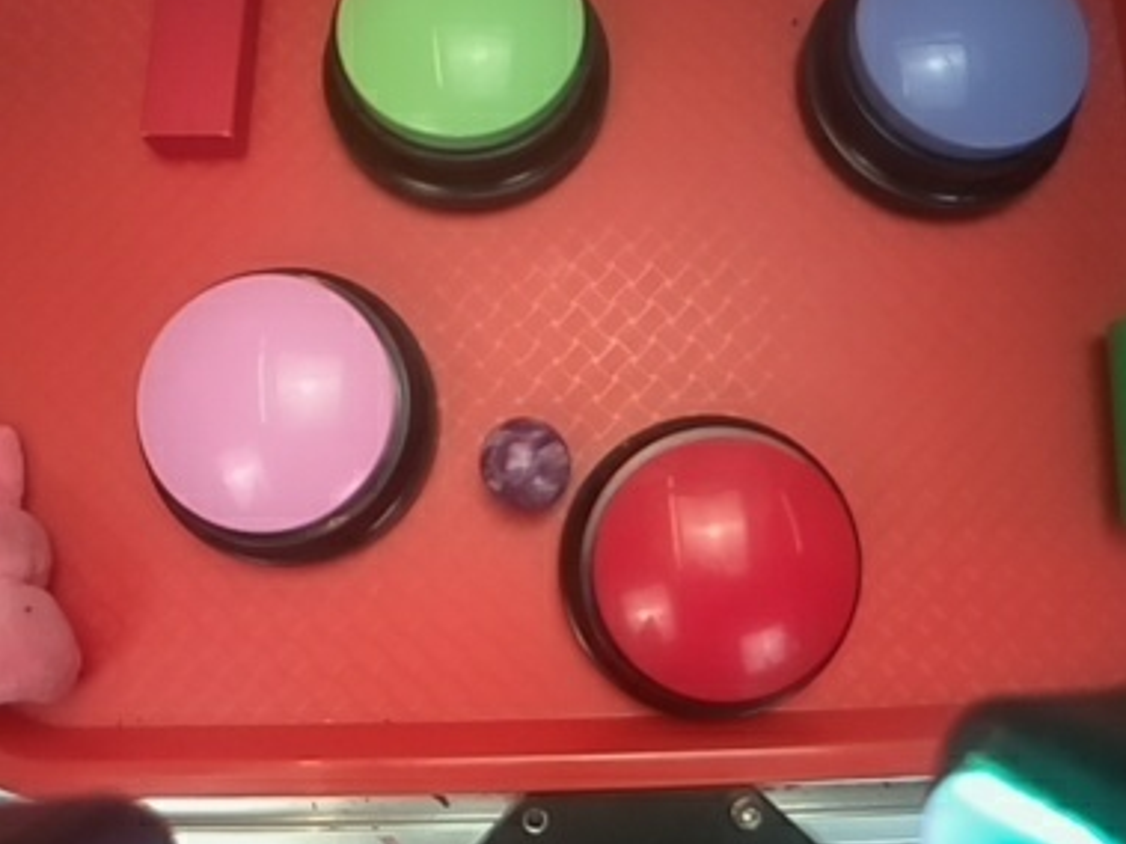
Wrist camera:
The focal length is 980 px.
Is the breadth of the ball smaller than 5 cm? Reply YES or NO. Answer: YES
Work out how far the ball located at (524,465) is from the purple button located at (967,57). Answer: 16.9 cm
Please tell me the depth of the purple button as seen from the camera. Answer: Maybe 26.9 cm.
